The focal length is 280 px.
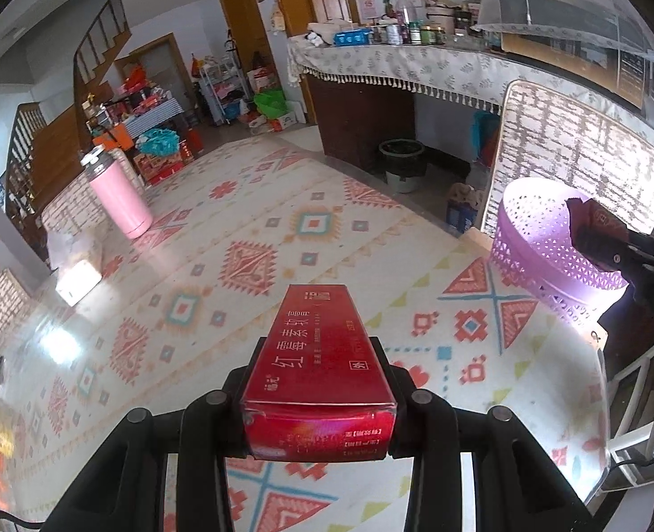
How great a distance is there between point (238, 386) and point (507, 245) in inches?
11.74

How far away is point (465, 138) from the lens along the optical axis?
1395mm

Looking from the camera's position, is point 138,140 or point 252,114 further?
point 252,114

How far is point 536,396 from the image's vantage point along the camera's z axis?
0.15 meters

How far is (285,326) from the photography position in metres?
0.11

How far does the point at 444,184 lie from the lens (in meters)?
1.54

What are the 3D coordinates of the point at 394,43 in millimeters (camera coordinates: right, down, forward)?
(283, -918, 829)

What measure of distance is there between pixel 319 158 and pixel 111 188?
0.37m

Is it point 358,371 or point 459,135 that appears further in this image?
point 459,135

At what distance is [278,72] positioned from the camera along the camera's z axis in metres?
2.48

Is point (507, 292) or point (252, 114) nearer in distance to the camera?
point (507, 292)

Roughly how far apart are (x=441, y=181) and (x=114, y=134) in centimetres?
283.8

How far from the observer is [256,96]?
254.8 centimetres

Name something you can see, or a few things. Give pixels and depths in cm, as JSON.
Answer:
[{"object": "patterned table", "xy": [277, 227], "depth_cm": 34.6}, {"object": "long red box", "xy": [319, 370], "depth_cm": 8.4}]

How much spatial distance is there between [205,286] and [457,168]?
5.723 feet

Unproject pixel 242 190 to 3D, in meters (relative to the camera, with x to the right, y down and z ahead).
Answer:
(-0.139, -0.126, 0.430)

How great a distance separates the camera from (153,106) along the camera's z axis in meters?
2.04

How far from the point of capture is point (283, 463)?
165mm
